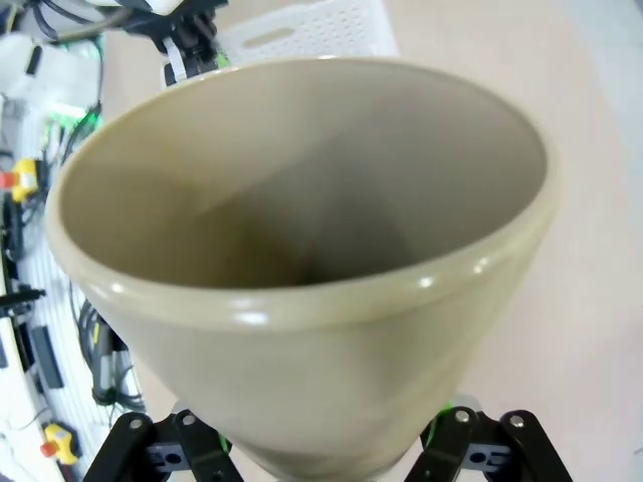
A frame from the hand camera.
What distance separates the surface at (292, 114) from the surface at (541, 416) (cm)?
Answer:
35.9 cm
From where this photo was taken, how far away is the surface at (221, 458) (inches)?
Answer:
3.1 in
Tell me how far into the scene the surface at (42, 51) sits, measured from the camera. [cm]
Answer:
41.2 cm
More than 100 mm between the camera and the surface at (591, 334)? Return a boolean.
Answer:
true
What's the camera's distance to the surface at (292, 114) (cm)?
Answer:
10.3 cm
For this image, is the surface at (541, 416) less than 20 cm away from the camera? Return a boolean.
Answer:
false
